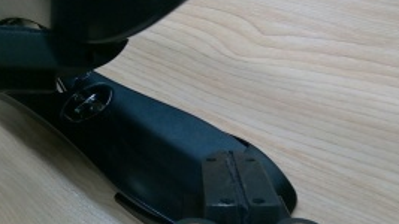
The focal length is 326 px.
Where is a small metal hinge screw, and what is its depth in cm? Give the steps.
Pixel: (86, 103)
Edges: (61, 113), (113, 93)
Apparent size = √((113 - 61)² + (113 - 93)²) = 56 px
Real size ≈ 2.7 cm
Depth = focal length × real size / apparent size = 326 × 2.7 / 56 = 15.7 cm
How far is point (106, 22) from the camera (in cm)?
6.2
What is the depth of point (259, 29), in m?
0.205
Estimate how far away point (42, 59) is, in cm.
7.9
